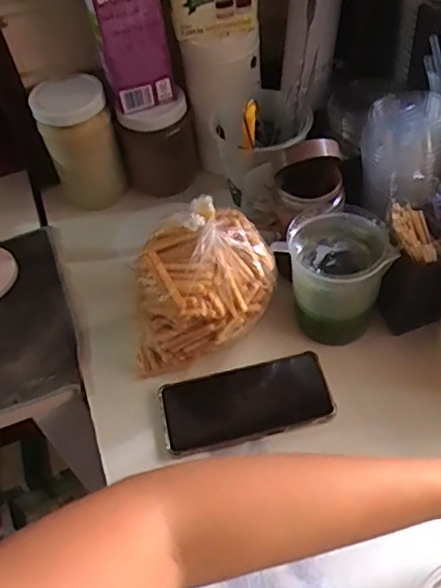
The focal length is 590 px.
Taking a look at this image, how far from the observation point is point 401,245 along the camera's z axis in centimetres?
54.5

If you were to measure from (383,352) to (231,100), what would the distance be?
36.0cm

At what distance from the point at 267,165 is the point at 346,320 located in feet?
0.634

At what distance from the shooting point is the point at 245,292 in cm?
55.4

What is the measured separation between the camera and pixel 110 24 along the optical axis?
0.641m

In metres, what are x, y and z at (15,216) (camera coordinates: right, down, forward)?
(-0.272, -0.103, 0.796)

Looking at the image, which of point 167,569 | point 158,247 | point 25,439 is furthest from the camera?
point 25,439

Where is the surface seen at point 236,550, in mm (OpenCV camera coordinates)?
(9, 138, 310)

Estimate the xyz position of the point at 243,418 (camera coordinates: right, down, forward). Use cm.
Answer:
(2.6, 14.0, 65.6)

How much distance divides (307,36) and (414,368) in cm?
37.2

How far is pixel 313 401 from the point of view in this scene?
691mm

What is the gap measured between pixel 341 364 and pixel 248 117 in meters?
0.270

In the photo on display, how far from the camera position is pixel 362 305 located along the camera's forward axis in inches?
22.42

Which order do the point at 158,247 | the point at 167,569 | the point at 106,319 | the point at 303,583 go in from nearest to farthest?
the point at 167,569
the point at 303,583
the point at 158,247
the point at 106,319

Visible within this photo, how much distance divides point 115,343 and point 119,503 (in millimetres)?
356

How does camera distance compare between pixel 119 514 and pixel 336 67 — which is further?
pixel 336 67

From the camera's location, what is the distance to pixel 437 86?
594 millimetres

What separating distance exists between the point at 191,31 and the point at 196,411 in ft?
1.394

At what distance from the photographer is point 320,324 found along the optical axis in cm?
59.7

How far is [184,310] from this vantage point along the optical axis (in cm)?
53.1

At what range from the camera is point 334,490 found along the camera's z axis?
1.035 feet

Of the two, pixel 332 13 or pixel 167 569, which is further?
pixel 332 13

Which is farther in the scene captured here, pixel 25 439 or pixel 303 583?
pixel 25 439
